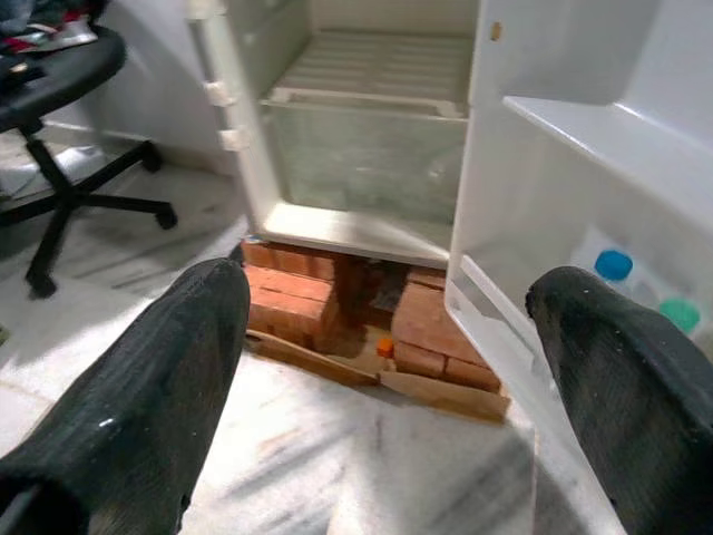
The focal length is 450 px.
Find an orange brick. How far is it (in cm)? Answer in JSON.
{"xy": [419, 361], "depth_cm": 81.0}
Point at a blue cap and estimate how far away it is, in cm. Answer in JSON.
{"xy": [615, 264], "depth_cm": 43.5}
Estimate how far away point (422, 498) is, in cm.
75.5
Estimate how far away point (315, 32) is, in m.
0.88
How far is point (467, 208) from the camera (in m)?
0.53
